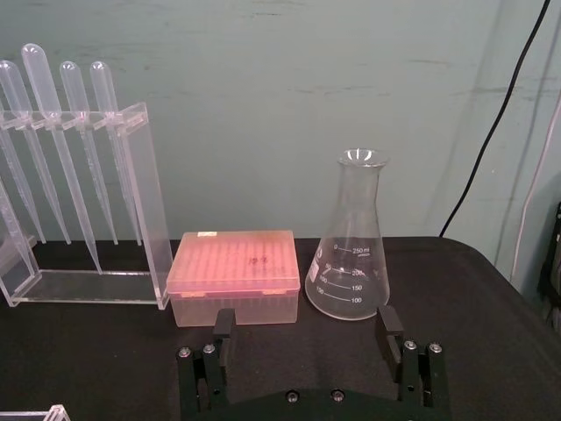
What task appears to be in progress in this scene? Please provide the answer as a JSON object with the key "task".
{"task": "handling laboratory equipment on a table with a gripper"}

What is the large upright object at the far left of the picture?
It is a clear rack holding several transparent, bulb-topped pipettes.

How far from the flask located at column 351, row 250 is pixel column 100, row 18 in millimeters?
around 584 mm

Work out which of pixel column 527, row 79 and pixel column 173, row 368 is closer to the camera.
pixel column 173, row 368

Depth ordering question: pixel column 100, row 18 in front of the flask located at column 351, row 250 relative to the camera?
no

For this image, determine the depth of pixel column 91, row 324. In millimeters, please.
around 323 mm

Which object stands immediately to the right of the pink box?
A clear conical flask stands immediately to the right of the pink box.

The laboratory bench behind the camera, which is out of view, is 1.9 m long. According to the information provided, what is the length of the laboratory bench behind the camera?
1.9 m

